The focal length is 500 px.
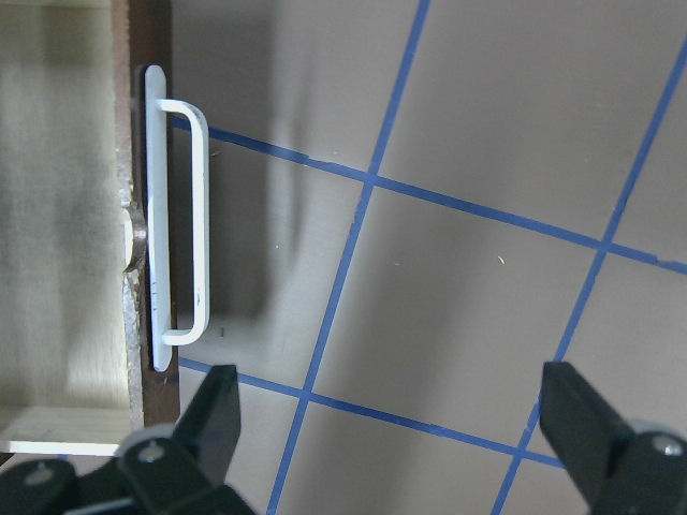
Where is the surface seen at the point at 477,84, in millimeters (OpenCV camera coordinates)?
(114, -157, 460)

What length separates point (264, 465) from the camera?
55.1 cm

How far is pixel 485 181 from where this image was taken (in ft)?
1.57

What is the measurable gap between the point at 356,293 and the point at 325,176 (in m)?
0.12

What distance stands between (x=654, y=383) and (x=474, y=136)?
31.7 cm

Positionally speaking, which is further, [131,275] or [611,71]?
[611,71]

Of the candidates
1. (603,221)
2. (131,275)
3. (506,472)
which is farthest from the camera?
(506,472)

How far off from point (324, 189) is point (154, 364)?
0.23m

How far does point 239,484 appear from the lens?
21.93 inches

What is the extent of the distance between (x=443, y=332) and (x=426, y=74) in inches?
9.88

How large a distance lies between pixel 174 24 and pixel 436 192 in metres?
0.29

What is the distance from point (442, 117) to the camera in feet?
1.53

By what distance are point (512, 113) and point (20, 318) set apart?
47.8 cm

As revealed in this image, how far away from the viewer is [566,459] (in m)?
0.13

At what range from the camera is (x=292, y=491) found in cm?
55.7

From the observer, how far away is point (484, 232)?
489 millimetres

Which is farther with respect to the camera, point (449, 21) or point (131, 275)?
point (449, 21)

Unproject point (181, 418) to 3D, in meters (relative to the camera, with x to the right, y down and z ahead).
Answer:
(-0.040, 0.038, 0.118)

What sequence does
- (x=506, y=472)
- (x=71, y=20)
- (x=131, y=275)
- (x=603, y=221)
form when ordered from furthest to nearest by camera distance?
(x=506, y=472)
(x=603, y=221)
(x=71, y=20)
(x=131, y=275)

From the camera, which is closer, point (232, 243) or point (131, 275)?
point (131, 275)

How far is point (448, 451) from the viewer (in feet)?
1.78

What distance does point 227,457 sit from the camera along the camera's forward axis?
13.0cm

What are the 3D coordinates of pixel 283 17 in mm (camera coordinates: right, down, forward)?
(-62, -215, 454)
